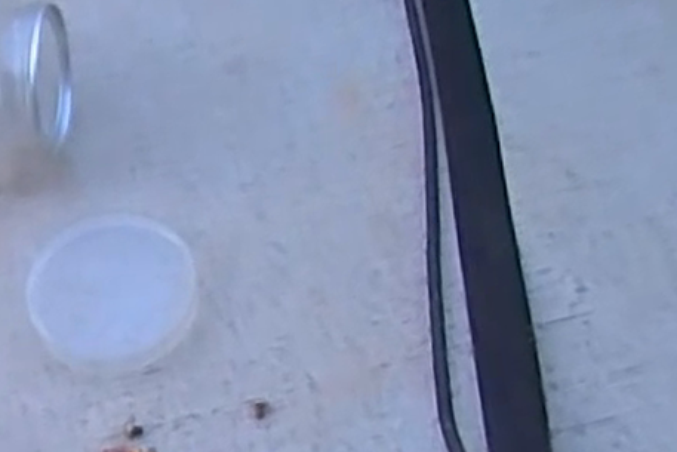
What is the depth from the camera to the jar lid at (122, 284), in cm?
53.0
